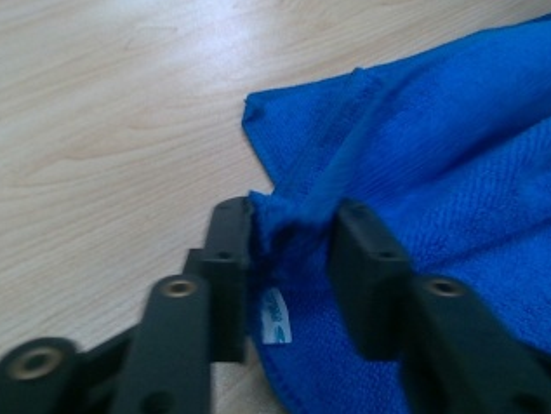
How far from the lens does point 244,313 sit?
75 millimetres

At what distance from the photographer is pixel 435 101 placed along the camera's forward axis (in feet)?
0.440

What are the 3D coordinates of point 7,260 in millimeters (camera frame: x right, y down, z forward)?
(-97, 19, 129)

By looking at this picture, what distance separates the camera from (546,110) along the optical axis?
0.152 meters

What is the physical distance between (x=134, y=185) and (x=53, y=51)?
0.327ft

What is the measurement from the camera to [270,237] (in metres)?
0.096

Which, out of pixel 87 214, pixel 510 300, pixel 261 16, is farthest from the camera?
pixel 261 16

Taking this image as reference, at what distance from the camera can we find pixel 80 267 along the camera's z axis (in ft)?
0.427

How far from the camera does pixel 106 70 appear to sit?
0.599 ft

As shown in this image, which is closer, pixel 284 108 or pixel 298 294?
pixel 298 294

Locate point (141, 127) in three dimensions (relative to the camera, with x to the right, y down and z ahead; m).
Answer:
(-0.061, -0.036, 0.166)

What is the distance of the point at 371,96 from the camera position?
13.8 cm

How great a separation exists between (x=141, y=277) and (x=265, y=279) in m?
0.053

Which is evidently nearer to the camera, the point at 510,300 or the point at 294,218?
the point at 294,218

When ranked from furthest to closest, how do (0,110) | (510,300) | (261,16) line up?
(261,16)
(0,110)
(510,300)

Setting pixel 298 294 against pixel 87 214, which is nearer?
pixel 298 294

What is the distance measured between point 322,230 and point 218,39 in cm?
15.0

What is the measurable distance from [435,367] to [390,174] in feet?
0.257

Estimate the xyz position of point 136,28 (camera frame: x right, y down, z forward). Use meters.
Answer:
(-0.077, -0.099, 0.202)

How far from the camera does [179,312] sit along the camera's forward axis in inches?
2.43

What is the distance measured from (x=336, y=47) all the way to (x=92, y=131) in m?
0.134

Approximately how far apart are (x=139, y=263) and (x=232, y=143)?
0.066m

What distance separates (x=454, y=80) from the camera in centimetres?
13.7
